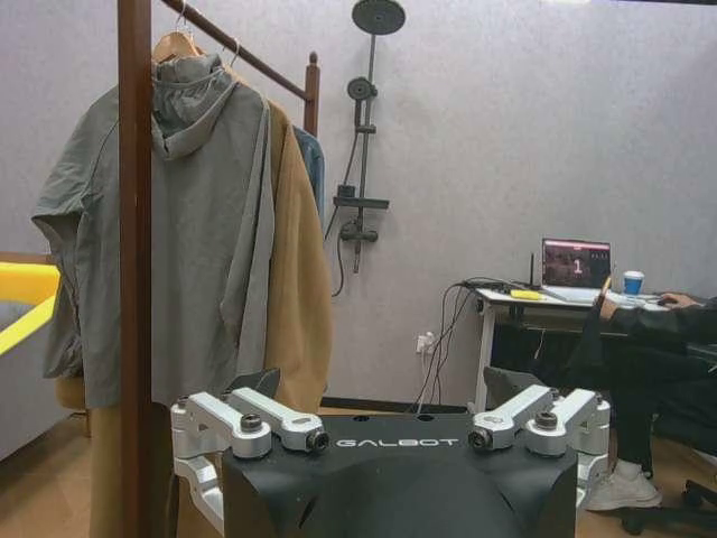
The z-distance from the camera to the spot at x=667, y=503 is 170.7 cm.
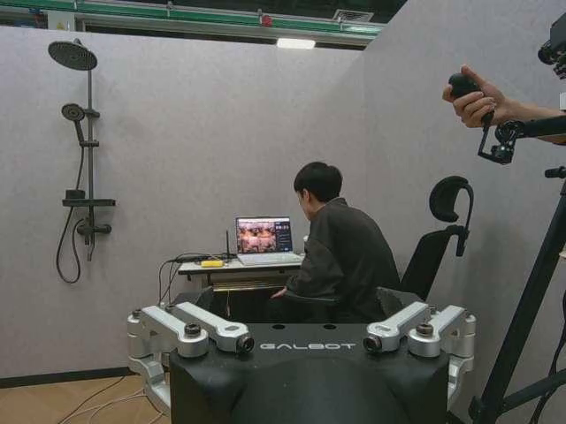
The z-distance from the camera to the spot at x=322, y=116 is 243.3 cm.
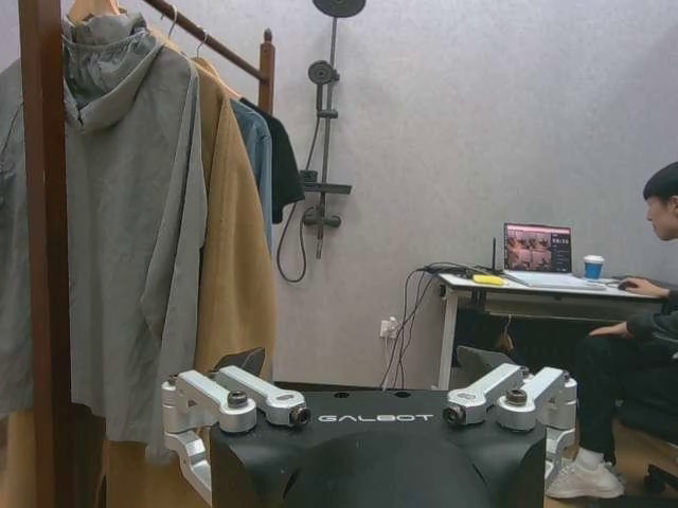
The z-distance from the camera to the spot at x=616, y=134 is 212.6 cm.
